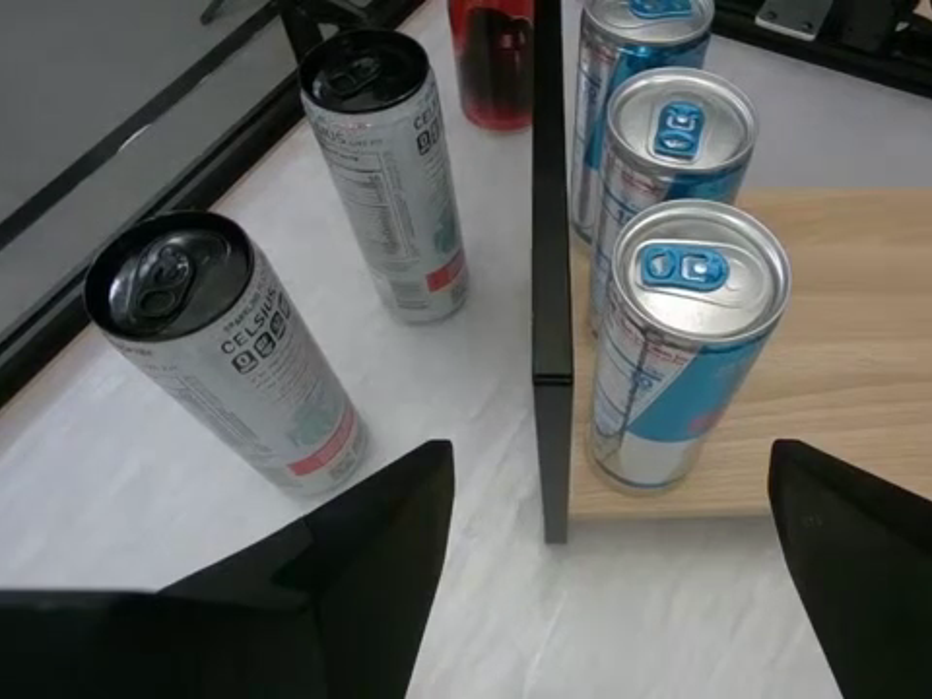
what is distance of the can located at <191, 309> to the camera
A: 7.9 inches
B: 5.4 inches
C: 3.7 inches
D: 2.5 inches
A
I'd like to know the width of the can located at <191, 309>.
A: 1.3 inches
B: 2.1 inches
B
